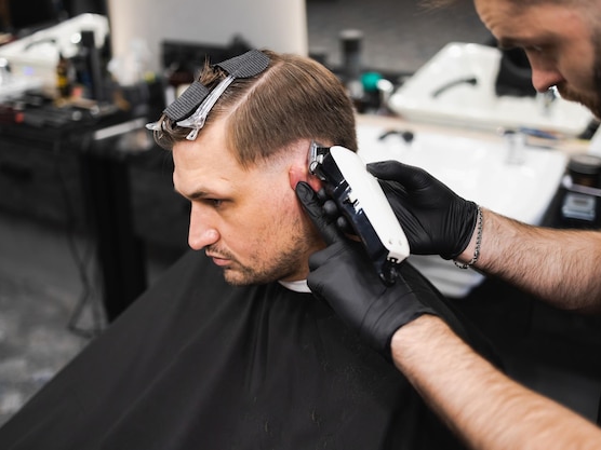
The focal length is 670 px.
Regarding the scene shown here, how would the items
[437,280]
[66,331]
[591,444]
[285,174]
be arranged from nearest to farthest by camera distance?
1. [591,444]
2. [285,174]
3. [437,280]
4. [66,331]

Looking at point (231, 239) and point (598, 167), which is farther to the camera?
point (598, 167)

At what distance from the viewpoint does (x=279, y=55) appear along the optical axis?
1418mm

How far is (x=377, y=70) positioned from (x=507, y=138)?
773mm

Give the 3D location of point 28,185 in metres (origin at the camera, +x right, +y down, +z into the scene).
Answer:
(-1.25, -0.18, 3.08)

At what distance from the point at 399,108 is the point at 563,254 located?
1.21m

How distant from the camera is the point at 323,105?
4.55ft

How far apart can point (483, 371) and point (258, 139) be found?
619 mm

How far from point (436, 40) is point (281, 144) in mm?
1400

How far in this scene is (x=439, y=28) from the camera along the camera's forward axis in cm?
246

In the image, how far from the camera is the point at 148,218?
2690 millimetres

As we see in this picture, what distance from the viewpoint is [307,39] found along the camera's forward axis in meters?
2.78

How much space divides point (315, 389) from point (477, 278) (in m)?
0.65

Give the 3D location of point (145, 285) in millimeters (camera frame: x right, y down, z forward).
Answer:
(-704, 275, 3036)

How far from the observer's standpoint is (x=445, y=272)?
183 centimetres

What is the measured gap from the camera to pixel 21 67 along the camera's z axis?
3.38 meters

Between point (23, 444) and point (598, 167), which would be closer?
point (23, 444)

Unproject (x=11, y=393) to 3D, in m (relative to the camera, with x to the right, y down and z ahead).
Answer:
(-1.18, 0.69, 2.74)

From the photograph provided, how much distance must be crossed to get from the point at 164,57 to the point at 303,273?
196cm

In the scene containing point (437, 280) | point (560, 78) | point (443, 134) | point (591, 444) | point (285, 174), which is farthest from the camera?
point (443, 134)

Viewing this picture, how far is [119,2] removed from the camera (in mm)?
3148

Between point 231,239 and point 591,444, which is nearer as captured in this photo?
point 591,444

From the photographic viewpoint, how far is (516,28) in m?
1.02
